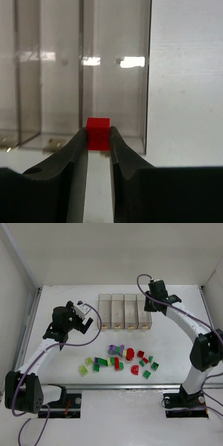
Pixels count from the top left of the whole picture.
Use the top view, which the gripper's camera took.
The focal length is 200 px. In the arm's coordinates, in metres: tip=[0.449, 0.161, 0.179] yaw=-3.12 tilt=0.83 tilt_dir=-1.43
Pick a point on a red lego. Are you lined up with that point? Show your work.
Red lego: at (97, 126)
Spot straight below the gripper: (99, 131)
Gap right in the picture: about 0.000 m
Gap up in the picture: about 0.005 m
Picture right, in the arm's axes = (cos(yaw), sin(yaw)) = (cos(-3.12), sin(-3.12)) = (-1.000, -0.022)
Picture up, in the arm's axes = (-sin(yaw), cos(yaw)) = (0.022, -1.000)
Move = gap right * picture right + gap up * picture up = 0.000 * (-1.000, -0.022) + 0.005 * (0.022, -1.000) = (0.000, -0.005) m
Goal = tip + move = (0.449, 0.161) + (0.000, -0.005) = (0.449, 0.156) m
Distance to move = sqrt(0.000^2 + (-0.005)^2) = 0.005 m
Lined up (within 0.02 m)? 0.005 < 0.02, so yes
